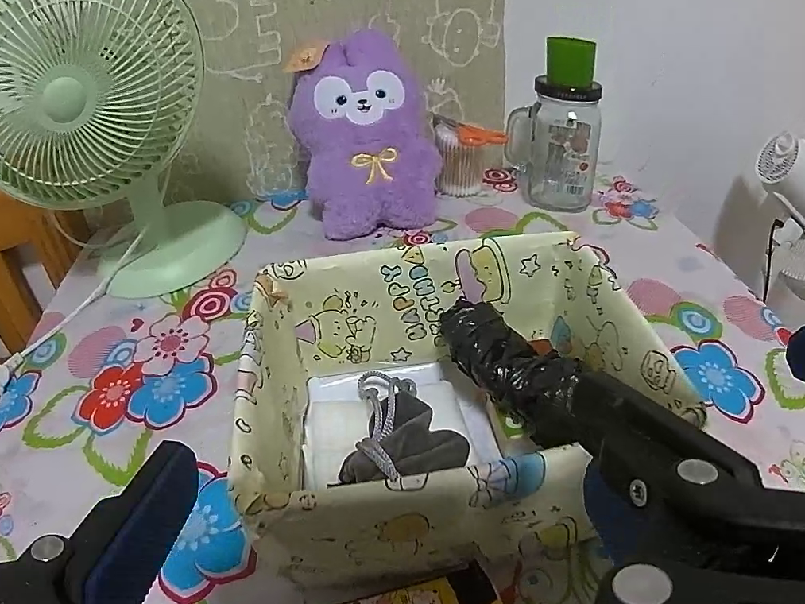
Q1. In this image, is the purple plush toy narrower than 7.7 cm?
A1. no

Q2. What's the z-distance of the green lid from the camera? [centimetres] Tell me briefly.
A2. Maybe 41.9 cm.

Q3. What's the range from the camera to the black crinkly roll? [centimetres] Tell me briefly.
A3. Maybe 25.9 cm.

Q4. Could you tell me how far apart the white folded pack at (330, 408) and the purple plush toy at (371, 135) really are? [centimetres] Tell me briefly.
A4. It's about 27.4 cm.

